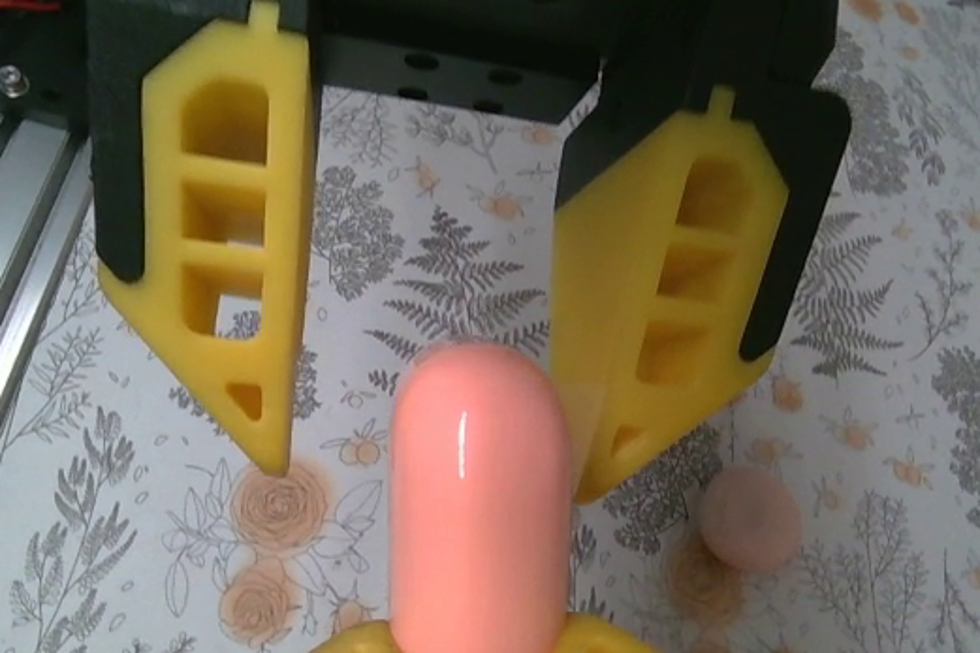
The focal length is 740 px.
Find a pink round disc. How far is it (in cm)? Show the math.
Pixel: (751, 527)
Opposite edges: (751, 469), (751, 571)
Apparent span = 571 − 469 = 102 px
Actual span ≈ 4.7 cm
Depth = focal length × actual span / apparent span = 740 × 4.7 / 102 = 34.1 cm
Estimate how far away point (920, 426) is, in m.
0.41
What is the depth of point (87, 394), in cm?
30.3
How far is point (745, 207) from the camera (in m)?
0.10
